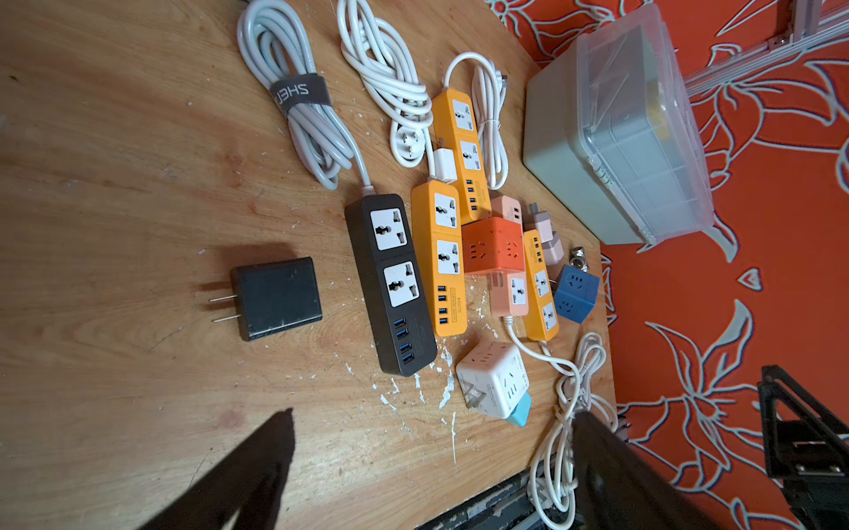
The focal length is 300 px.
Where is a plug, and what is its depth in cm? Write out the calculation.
Location: (376, 216)
Edges: (371, 195), (412, 373)
Apparent span = √((412 − 371)² + (373 − 195)²) = 183 px
True span ≈ 15.6 cm
Distance from the camera = focal length × true span / apparent span = 300 × 15.6 / 183 = 25.6 cm
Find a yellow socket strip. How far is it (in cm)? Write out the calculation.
Location: (455, 129)
Edges: (447, 90), (472, 221)
Apparent span = √((472 − 447)² + (221 − 90)²) = 133 px
True span ≈ 15.4 cm
Distance from the camera = focal length × true span / apparent span = 300 × 15.4 / 133 = 34.7 cm
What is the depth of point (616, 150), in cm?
43.5
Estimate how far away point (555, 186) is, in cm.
54.6
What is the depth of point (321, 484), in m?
0.23
